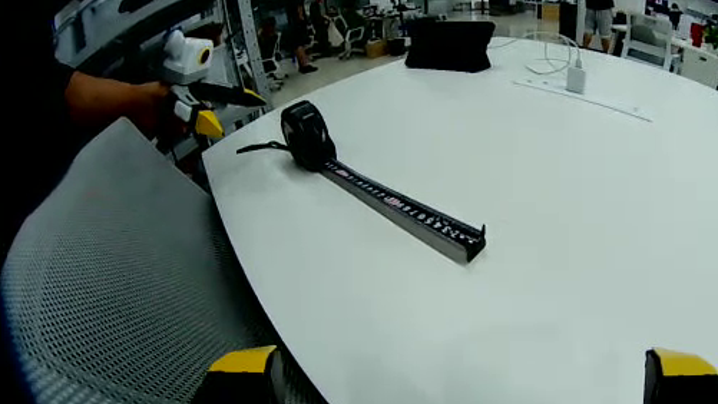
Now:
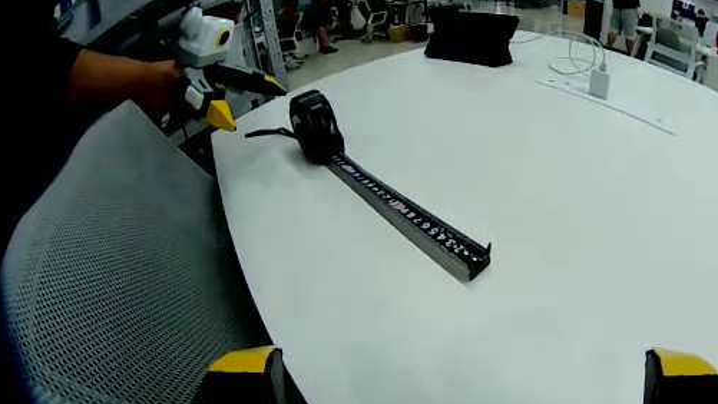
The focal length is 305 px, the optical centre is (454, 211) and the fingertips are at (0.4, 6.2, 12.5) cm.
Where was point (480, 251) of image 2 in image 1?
[475, 234]
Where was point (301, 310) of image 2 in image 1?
[304, 302]
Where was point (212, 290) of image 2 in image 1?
[214, 289]
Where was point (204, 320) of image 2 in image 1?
[208, 315]
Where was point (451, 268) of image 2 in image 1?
[448, 252]
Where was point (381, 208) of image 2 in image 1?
[378, 206]
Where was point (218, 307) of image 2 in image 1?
[221, 305]
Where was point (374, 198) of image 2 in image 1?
[370, 198]
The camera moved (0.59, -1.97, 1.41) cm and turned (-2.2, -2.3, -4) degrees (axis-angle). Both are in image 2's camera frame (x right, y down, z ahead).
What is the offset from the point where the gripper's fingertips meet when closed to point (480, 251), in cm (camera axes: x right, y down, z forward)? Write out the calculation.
Same point in image 1: (475, 234)
Lens distortion: small
Without the rotation = (475, 234) rotated by (2.2, 2.3, 4) degrees = (486, 224)
Shift in y = 224 − 251 = -27 px
Pixels from centre = 224 − 211 = 13 px
Depth = (focal length × move down − pixels from centre × move ahead) ÷ shift = (305 × (-1.97) − 13 × 1.41) ÷ (-27) = (-600.85 − 18.33) ÷ (-27) = -619.18 ÷ (-27) = 22.9 cm
Right of the camera = (x − centre x) × depth ÷ focal length = (480 − 454) × 22.9 ÷ 305 = 2.0 cm
Down from the camera = (y − centre y) × depth ÷ focal length = (251 − 211) × 22.9 ÷ 305 = 3.0 cm
Offset = (right, down, depth) − fingertips = (2.0, 3.0, 22.9) − (0.4, 6.2, 12.5) = (1.6, -3.2, 10.4) cm
Between the fingers? no
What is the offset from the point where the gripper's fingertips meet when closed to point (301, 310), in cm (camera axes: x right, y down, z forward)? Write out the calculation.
Same point in image 1: (304, 302)
Lens distortion: too large to triangulate
Depth by eye ≈ 20.9 cm
Right of the camera ≈ -12.0 cm
Down from the camera ≈ 7.7 cm
Offset = (right, down, depth) − fingertips = (-12.0, 7.7, 20.9) − (0.4, 6.2, 12.5) = (-12.4, 1.5, 8.4) cm
Between the fingers? no
